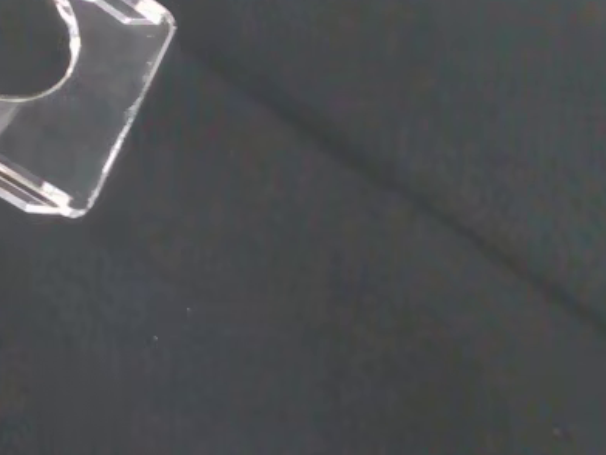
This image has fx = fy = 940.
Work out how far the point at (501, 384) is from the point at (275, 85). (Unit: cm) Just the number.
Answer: 22.8
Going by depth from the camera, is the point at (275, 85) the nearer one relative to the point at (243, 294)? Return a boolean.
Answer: false
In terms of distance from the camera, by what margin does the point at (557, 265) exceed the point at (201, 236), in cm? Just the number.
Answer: 17.3
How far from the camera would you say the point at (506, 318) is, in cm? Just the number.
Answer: 61.4
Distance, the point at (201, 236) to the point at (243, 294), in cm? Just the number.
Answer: 3.8
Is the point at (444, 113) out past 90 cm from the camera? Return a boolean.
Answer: false
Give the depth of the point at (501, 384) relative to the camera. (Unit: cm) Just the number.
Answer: 58.8
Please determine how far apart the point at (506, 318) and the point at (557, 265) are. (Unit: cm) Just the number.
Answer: 7.7
